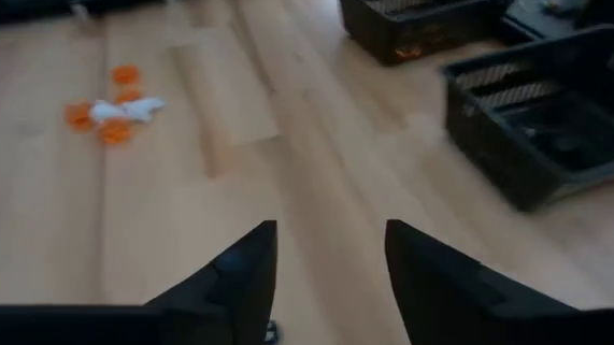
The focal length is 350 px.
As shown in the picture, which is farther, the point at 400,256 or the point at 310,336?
the point at 310,336

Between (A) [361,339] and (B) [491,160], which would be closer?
(A) [361,339]

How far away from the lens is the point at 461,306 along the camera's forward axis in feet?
0.214

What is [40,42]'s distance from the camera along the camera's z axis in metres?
0.383

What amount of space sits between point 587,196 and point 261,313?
24.7 centimetres

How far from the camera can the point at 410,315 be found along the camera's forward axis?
8.8cm

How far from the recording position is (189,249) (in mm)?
209

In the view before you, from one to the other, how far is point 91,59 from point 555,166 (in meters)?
0.410

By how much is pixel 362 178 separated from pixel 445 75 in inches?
3.46

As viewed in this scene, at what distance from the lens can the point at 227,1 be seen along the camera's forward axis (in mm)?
445

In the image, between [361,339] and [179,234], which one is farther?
[179,234]

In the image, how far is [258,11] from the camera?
16.72 inches

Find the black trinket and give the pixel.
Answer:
(270, 332)

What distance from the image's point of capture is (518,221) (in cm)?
22.1

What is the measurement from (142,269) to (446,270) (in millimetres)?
182

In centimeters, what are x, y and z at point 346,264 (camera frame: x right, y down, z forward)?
(2.3, 5.3, 20.2)

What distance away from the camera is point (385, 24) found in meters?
0.297

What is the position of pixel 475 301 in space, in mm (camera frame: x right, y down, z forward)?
(29, 22, 61)
